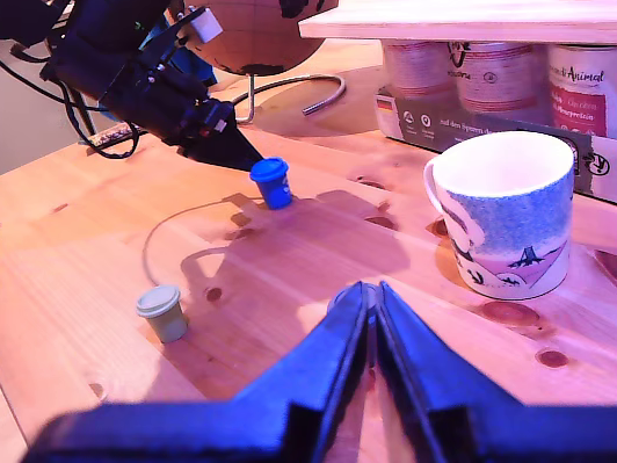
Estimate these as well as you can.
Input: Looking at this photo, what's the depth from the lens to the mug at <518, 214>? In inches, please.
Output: 12.7 inches
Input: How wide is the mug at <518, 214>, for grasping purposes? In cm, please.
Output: 8.2 centimetres
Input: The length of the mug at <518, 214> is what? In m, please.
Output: 0.116 metres
